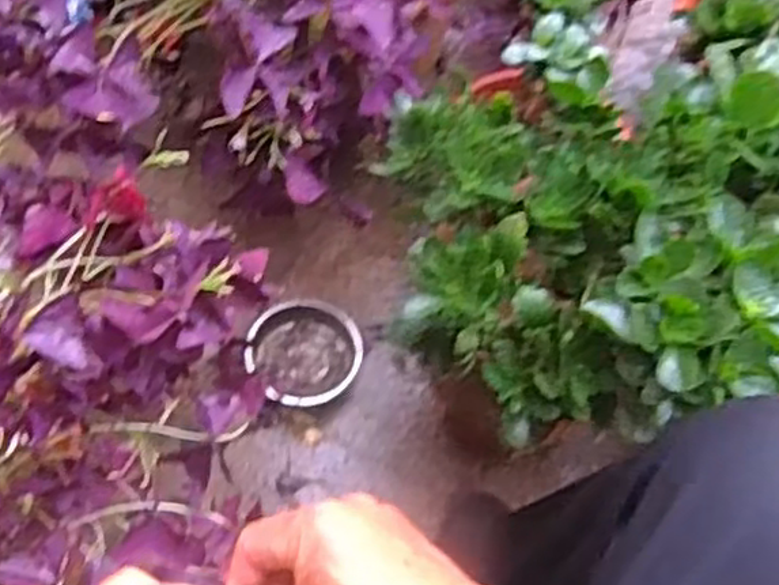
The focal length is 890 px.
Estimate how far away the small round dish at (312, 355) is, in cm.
101.7
